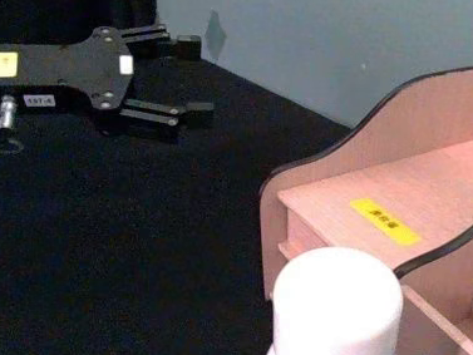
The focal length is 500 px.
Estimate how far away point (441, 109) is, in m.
0.336
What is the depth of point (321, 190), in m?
0.300
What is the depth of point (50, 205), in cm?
43.5
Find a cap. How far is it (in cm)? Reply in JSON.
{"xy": [336, 296], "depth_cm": 12.9}
